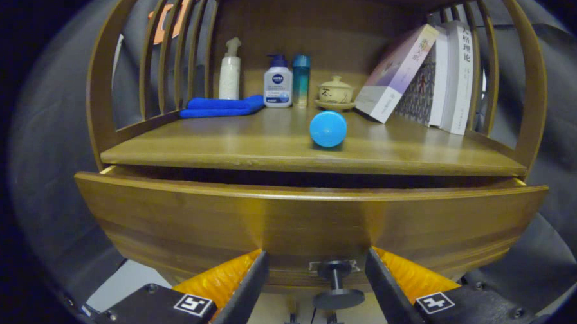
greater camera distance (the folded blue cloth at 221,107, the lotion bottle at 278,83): the lotion bottle
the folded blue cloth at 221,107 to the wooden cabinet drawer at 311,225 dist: 290 millimetres
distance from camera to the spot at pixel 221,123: 280 millimetres
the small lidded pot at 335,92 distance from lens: 371 millimetres
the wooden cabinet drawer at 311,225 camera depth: 124 millimetres
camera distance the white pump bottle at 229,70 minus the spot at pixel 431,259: 263 millimetres
